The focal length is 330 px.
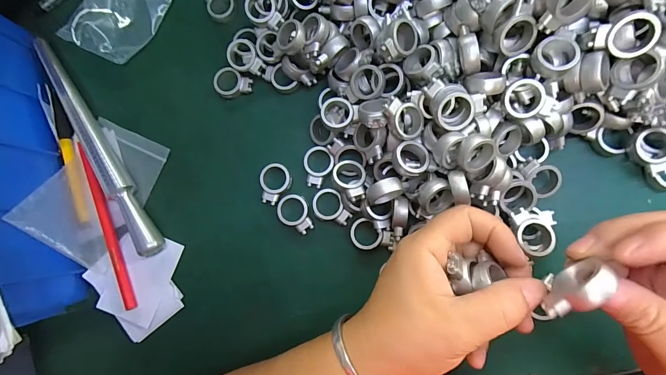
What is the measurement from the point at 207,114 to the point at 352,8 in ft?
0.510

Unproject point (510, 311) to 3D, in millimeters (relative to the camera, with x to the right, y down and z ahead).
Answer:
(85, 59, 158)

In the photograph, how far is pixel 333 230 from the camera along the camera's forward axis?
0.273m

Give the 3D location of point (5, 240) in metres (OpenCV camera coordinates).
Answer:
(-0.242, 0.039, 0.244)

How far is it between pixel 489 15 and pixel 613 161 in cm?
15.1

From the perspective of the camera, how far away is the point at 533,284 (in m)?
0.169

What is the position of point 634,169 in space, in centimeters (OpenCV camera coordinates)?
(23.0, -1.4, 25.2)

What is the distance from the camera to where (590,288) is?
5.93 inches

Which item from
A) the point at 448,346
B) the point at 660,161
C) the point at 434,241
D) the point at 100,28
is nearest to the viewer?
the point at 448,346

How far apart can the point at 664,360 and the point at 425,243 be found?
0.113 m

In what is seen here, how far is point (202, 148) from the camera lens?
0.981ft

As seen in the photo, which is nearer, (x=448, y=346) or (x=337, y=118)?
(x=448, y=346)

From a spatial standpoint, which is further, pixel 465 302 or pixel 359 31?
pixel 359 31

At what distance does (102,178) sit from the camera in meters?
0.282

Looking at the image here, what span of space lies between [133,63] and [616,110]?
0.404m

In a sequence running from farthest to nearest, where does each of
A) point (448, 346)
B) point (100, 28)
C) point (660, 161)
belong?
1. point (100, 28)
2. point (660, 161)
3. point (448, 346)

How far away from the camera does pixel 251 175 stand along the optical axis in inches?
11.20

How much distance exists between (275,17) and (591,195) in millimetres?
286

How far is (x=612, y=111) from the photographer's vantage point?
241mm

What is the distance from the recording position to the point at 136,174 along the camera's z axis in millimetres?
303

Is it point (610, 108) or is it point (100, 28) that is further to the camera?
point (100, 28)

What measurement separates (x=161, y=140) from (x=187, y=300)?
5.71 inches

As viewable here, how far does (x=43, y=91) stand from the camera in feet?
0.959
